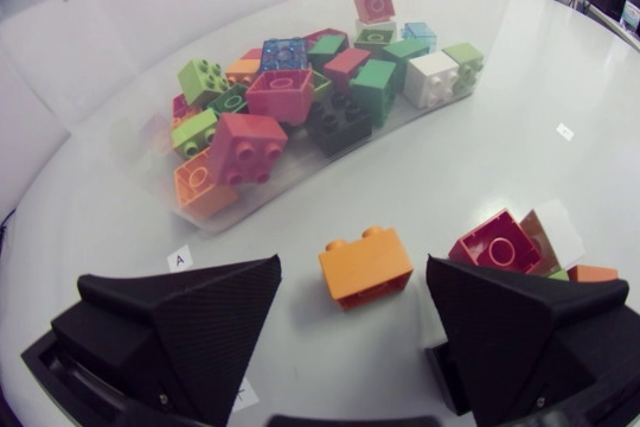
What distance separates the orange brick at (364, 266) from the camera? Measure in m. 0.096 metres
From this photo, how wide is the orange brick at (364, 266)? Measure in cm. 3.2 centimetres
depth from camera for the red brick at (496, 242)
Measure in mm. 105 millimetres
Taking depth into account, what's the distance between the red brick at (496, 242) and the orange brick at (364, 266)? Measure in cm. 6.0 centimetres
